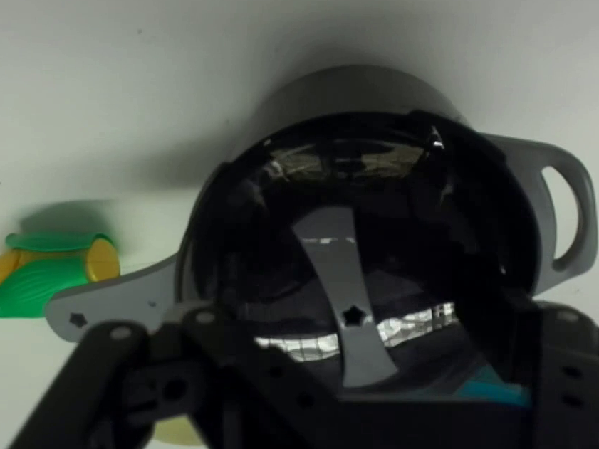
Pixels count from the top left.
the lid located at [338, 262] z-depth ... 0.16 m.
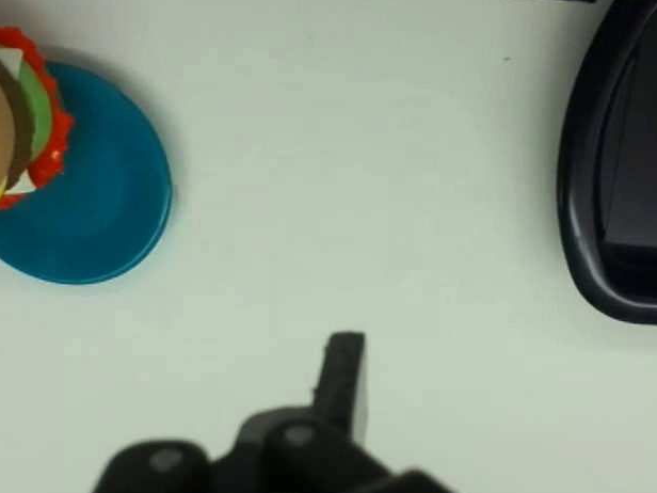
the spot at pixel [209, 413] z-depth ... 0.40 m.
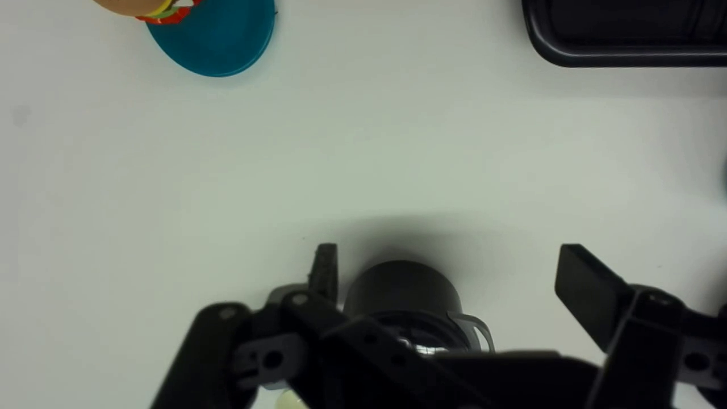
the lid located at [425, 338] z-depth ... 0.31 m.
